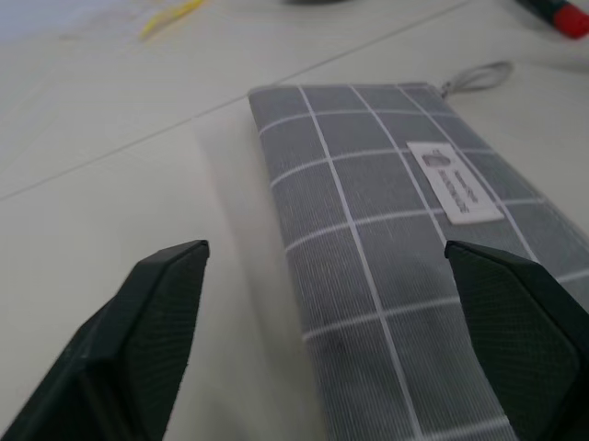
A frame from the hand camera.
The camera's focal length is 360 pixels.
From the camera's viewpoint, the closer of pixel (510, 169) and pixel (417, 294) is pixel (417, 294).
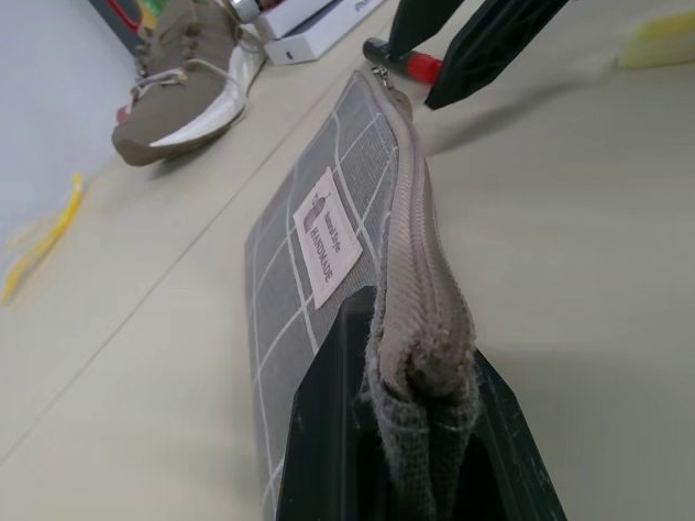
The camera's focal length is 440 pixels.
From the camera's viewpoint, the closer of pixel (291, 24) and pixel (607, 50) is pixel (607, 50).
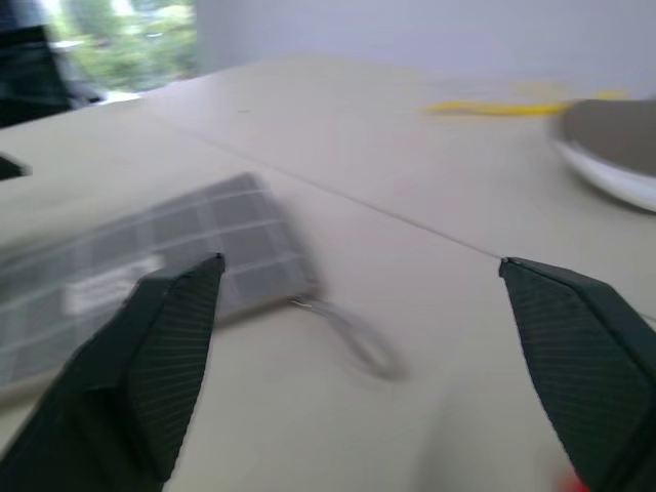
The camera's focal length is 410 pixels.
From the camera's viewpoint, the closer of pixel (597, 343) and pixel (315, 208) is pixel (597, 343).
